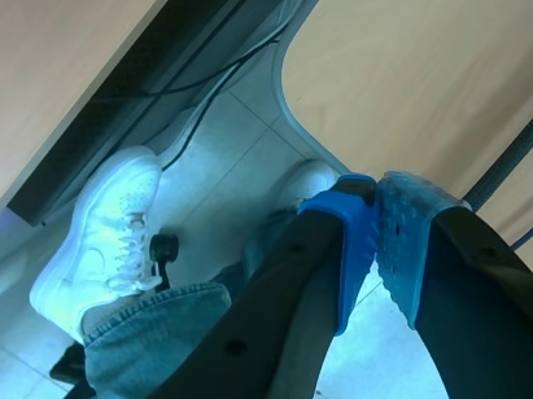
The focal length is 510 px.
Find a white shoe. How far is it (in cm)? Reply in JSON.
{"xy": [100, 266], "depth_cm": 64.4}
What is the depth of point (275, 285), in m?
0.080
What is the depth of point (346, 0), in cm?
35.7
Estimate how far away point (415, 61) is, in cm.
37.0
